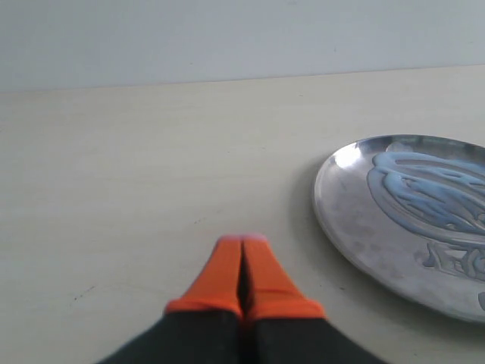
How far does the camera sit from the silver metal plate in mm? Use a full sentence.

The camera sees the silver metal plate at a depth of 364 mm.

